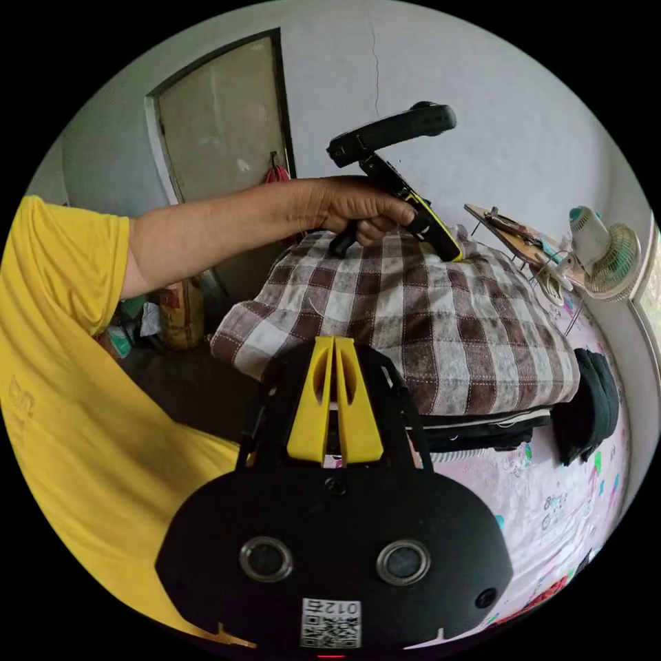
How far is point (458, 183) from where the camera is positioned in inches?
30.59

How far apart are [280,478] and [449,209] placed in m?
1.469

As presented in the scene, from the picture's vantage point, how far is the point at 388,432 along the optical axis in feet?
0.212

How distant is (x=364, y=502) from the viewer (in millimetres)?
39

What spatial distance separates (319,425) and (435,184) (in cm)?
135.2

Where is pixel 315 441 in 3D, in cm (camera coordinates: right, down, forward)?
(-0.5, 3.7, 6.2)

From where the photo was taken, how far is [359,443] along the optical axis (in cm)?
6.1

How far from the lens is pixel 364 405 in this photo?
0.074m

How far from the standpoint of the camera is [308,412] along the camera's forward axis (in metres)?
0.072

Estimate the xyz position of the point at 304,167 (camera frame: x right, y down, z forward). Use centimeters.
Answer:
(-14.5, -92.1, 80.7)

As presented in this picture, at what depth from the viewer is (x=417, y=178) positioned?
0.820 m

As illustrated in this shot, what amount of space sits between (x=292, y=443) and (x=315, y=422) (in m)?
0.012

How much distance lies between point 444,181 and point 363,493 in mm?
1381

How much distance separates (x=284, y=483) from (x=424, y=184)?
53.19 inches

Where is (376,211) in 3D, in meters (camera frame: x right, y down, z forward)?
(0.051, -0.140, 0.187)

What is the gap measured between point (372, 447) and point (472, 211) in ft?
3.423

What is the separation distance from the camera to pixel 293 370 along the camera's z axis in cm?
9.1

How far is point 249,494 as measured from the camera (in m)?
0.040
